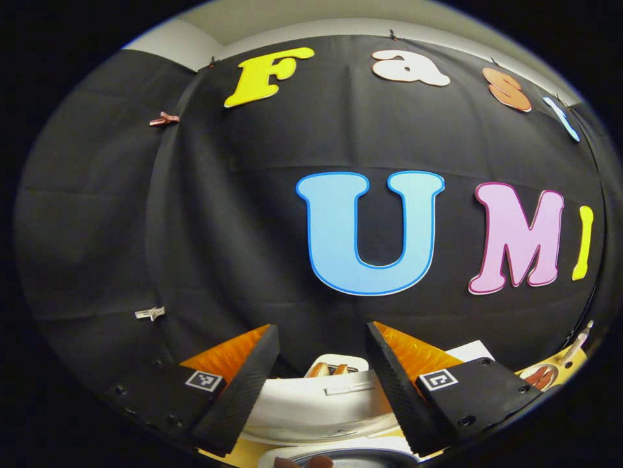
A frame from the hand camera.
Prompt: Find out if pixel <422, 316> is farther than 20 cm from the camera
Answer yes or no.
Response: yes

Prompt: Find out if pixel <330, 122> is farther than 20 cm from the camera
Answer yes or no.
Response: yes

Prompt: Find out if pixel <276, 217> is farther than 22 cm from the camera
Answer yes or no.
Response: yes

Prompt: Find out if pixel <339, 333> is farther than 80 cm from the camera
Answer yes or no.
Response: no

